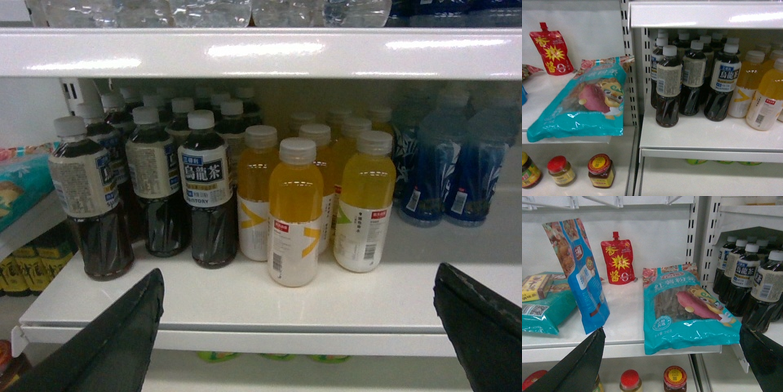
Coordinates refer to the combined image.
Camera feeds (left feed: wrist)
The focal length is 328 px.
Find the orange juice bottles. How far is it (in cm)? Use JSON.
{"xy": [295, 213], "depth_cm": 36.6}
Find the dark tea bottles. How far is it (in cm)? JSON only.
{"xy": [207, 199], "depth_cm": 39.7}
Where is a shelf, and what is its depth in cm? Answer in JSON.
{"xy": [261, 50], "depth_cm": 22.2}
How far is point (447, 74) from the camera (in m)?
0.222
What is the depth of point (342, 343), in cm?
37.1
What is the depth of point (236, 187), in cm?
43.5
